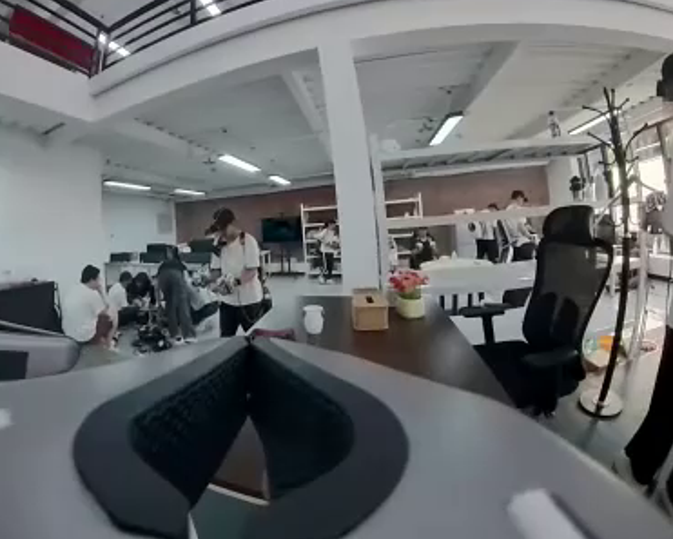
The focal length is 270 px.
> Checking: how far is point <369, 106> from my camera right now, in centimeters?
Approx. 285.0 cm
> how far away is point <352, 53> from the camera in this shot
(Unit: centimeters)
Approx. 148.6 cm
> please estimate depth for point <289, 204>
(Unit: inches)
Approx. 210.6 in
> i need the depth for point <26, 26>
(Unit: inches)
Approx. 29.6 in
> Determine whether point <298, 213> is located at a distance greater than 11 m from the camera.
No
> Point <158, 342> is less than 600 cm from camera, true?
Yes
